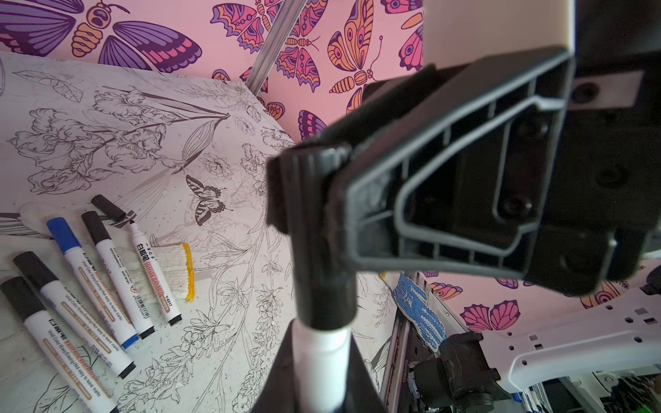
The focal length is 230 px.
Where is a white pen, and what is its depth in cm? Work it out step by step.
Position in the image: (127, 290)
Edge pixels: (88, 211), (149, 335)
Span in the image = sqrt((149 - 88)^2 + (335 - 211)^2) = 138 px
True span ≈ 13.6 cm
Distance = focal length * true span / span in the image = 230 * 13.6 / 138 = 22.7 cm
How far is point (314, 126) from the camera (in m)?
0.692
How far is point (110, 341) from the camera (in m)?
0.209
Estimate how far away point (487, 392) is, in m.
0.326
